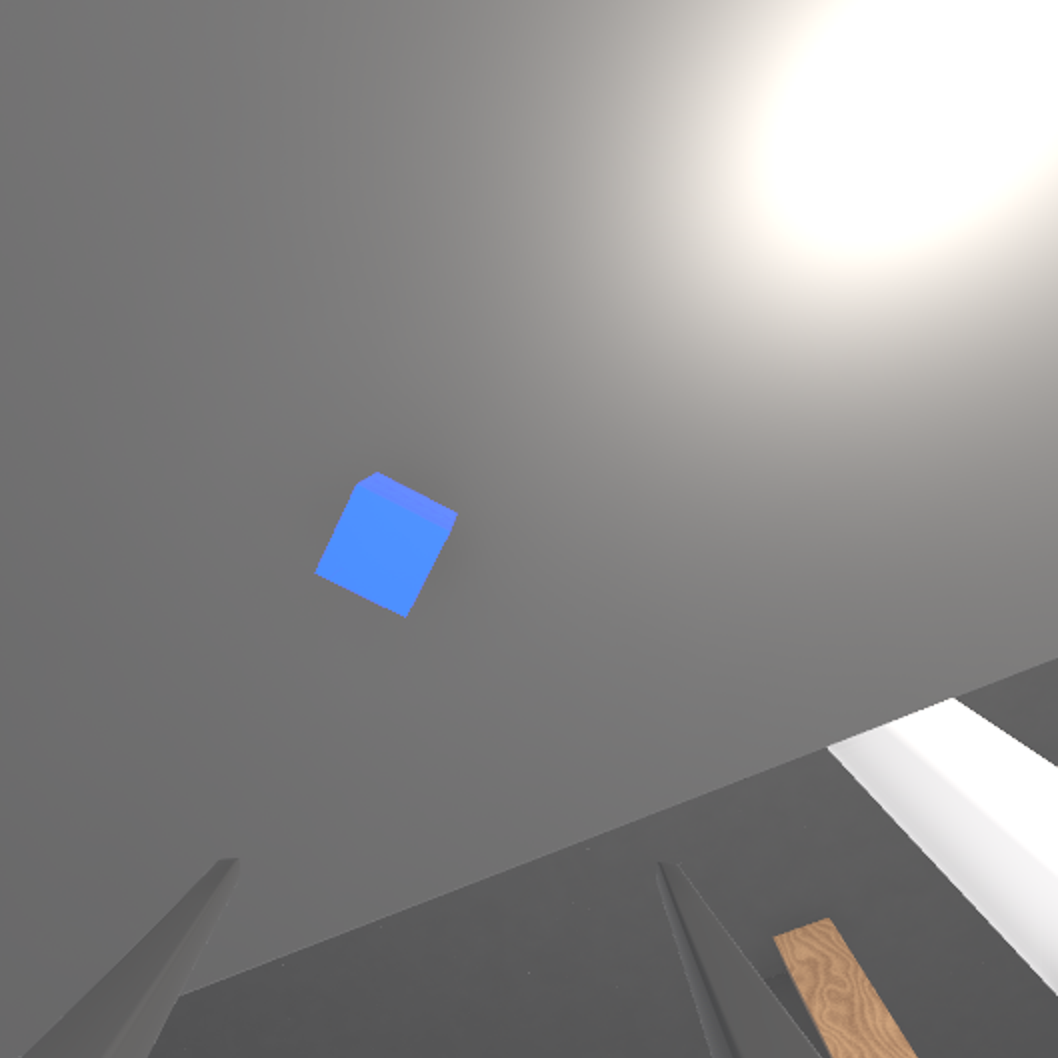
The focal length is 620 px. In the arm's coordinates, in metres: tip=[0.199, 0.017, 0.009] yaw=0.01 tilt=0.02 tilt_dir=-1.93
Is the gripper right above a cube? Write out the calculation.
Cube: at (387, 543)
Where the gripper would land: (467, 709)
Error right in the image ≈ -0.020 m
Error up in the image ≈ 0.062 m
Image right, in the arm's axes = (cos(yaw), sin(yaw)) = (cos(0.01), sin(0.01)) = (1.000, 0.010)
Image up, in the arm's axes = (-sin(yaw), cos(yaw)) = (-0.010, 1.000)
Move = error right * image right + error up * image up = -0.020 * (1.000, 0.010) + 0.062 * (-0.010, 1.000) = (-0.021, 0.062) m
Target = tip + move = (0.199, 0.017) + (-0.021, 0.062) = (0.178, 0.079) m
Distance to move = sqrt((-0.021)^2 + 0.062^2) = 0.065 m
Lined up (within 0.02 m)? 0.065 >= 0.02, so no
